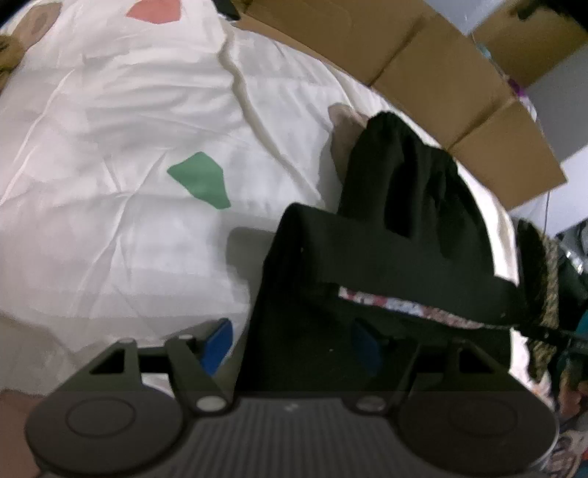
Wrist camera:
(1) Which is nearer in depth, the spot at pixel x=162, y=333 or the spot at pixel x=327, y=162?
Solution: The spot at pixel x=162, y=333.
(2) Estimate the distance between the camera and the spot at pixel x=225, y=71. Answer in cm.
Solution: About 24.1 cm.
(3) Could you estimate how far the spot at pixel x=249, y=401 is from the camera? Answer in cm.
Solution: About 6.0 cm.
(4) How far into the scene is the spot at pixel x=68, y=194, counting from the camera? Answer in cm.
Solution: About 13.6 cm.
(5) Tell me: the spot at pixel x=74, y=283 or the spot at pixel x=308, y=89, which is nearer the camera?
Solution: The spot at pixel x=74, y=283.
